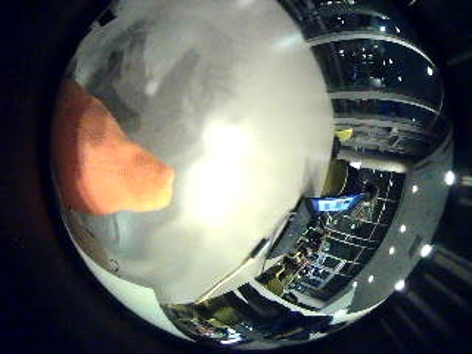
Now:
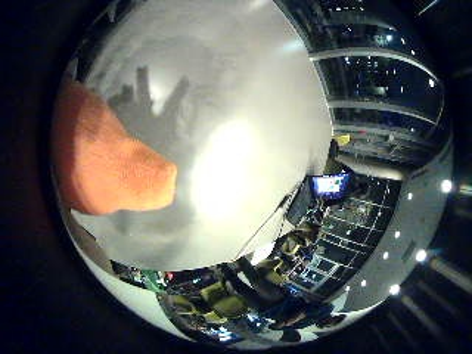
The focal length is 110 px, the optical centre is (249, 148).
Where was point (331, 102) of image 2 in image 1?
[330, 93]
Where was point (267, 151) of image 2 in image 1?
[178, 198]
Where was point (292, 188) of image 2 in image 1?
[276, 223]
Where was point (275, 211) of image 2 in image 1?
[244, 261]
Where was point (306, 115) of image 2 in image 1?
[294, 103]
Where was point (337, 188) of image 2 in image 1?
[344, 207]
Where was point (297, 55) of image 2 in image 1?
[266, 11]
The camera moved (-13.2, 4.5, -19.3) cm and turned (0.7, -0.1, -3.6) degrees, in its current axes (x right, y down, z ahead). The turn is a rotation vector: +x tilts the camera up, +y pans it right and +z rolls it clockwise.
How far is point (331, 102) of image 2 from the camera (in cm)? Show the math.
Match in image 1: (330, 93)
Lens distortion: too large to triangulate
Depth ≈ 192.8 cm
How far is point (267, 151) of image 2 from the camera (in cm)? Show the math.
Match in image 1: (178, 198)
Lens distortion: too large to triangulate
Depth ≈ 29.5 cm
